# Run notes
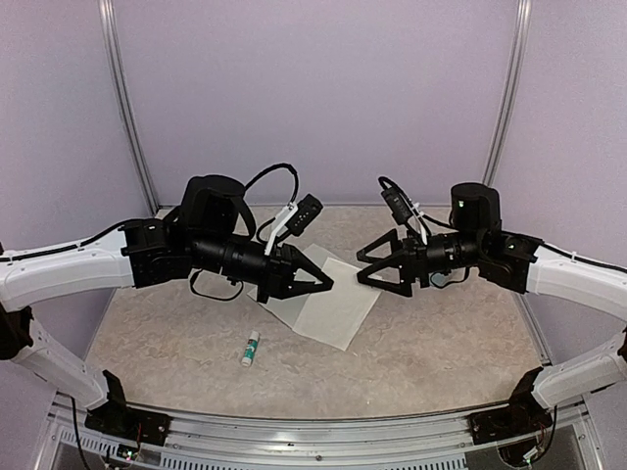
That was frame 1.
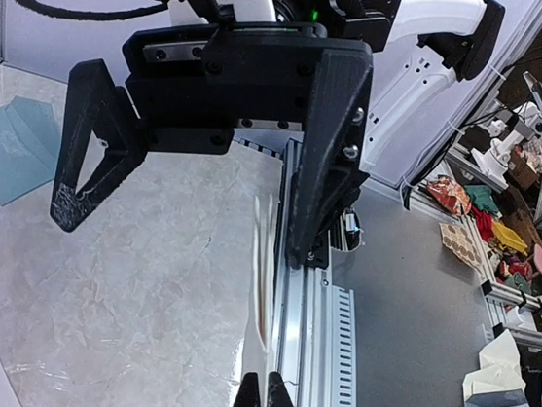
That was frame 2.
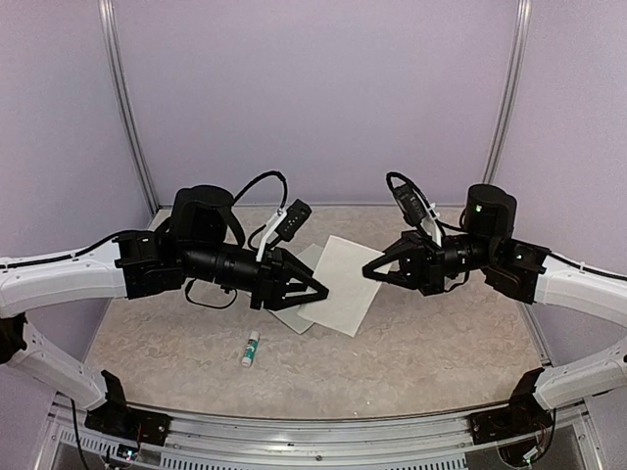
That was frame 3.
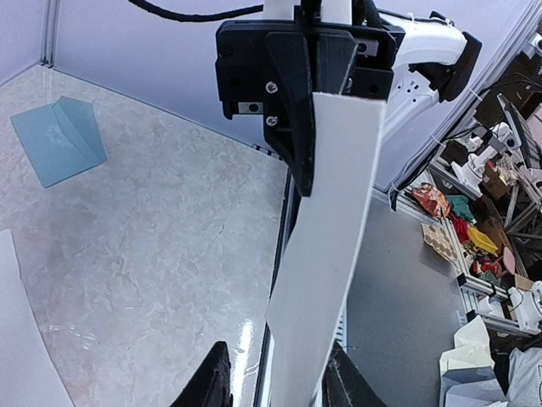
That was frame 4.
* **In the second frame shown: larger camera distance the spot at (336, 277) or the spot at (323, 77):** the spot at (336, 277)
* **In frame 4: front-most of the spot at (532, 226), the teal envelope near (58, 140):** the teal envelope near (58, 140)
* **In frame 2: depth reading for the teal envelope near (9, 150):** 0.420 metres
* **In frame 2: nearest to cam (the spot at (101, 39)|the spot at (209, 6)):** the spot at (209, 6)
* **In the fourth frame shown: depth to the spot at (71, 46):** 0.583 metres
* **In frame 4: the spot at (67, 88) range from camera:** 0.532 metres
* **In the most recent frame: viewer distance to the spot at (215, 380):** 0.070 metres
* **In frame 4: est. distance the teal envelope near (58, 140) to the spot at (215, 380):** 0.546 metres
